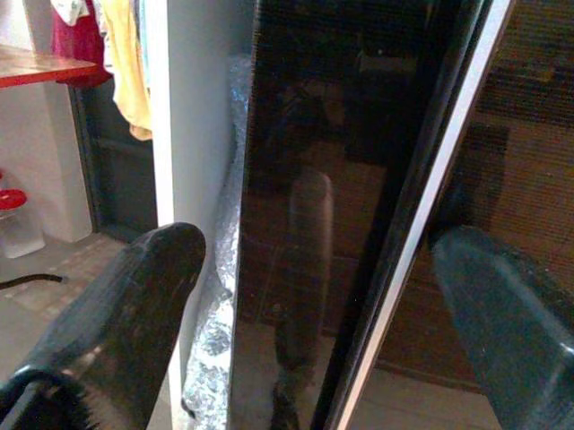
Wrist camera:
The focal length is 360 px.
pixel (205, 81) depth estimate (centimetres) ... 32.2
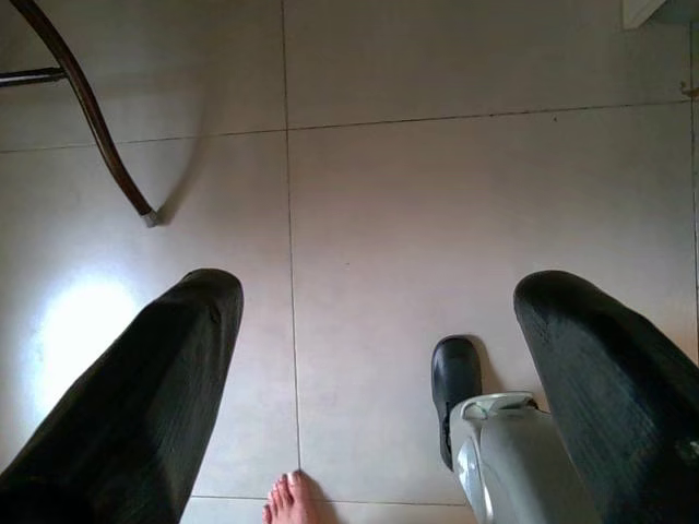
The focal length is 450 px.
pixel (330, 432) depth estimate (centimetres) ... 65.1
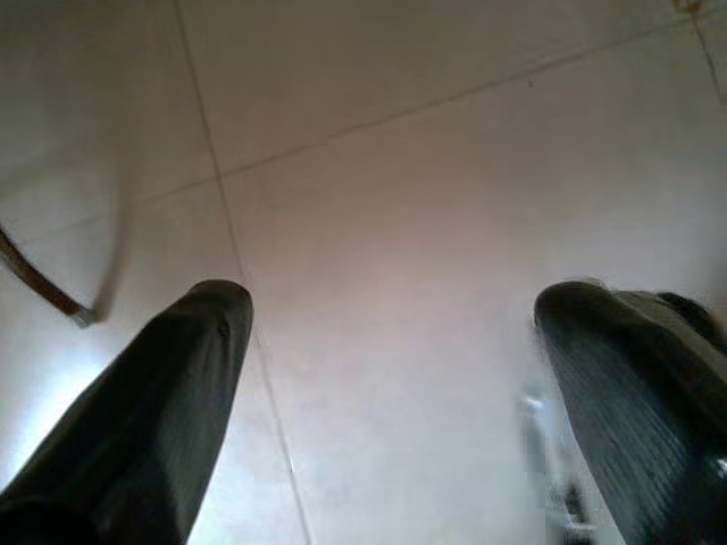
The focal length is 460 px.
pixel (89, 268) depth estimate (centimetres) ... 57.5
